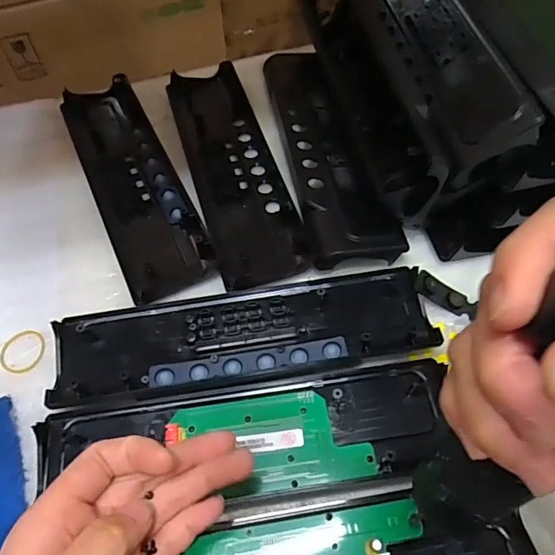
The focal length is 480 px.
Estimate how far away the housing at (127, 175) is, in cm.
40.2
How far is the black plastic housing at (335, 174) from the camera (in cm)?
40.5
